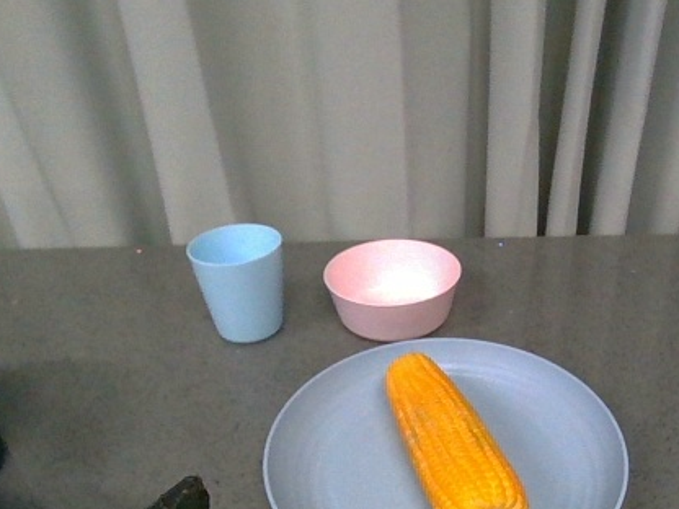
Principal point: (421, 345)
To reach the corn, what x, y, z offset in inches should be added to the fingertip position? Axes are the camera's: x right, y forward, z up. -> (0.8, 9.8, -2.1)
